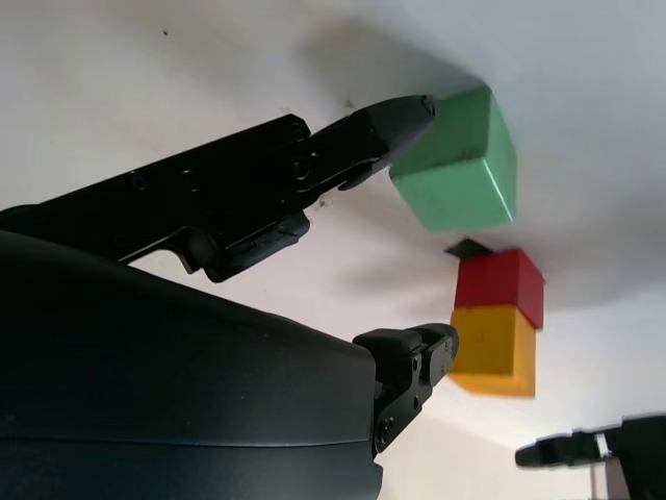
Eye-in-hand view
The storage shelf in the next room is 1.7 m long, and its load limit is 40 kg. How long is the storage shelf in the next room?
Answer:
1.7 m
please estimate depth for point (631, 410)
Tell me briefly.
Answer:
The camera sees point (631, 410) at a depth of 52.9 centimeters.
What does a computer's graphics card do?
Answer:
It processes and produces the images shown on the screen.
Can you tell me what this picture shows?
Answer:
A black robotic gripper is reaching over a pale surface with a few colourful blocks on it.
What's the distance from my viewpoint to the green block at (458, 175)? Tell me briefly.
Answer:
The distance between the lens and the green block at (458, 175) is 17.2 centimeters.
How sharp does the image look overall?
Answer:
Somewhat soft and blurry
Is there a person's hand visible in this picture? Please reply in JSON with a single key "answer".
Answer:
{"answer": "no"}
